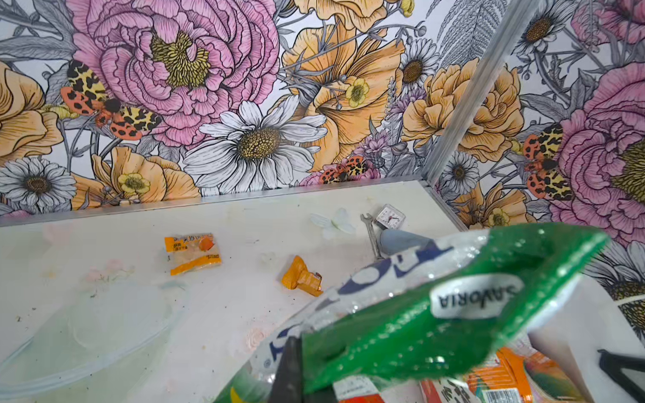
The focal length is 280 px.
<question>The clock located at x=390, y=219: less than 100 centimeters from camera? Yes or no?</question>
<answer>yes</answer>
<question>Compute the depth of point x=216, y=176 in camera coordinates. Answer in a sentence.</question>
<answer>Its depth is about 67.4 centimeters.</answer>
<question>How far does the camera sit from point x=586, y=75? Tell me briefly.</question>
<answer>About 58.7 centimeters.</answer>
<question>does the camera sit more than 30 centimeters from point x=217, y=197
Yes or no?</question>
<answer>yes</answer>
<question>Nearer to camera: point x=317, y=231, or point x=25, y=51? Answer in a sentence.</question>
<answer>Point x=25, y=51 is closest.</answer>
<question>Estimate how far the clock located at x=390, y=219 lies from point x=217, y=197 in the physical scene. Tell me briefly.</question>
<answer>Estimated: 43.6 centimeters.</answer>
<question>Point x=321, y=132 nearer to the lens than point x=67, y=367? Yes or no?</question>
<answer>no</answer>
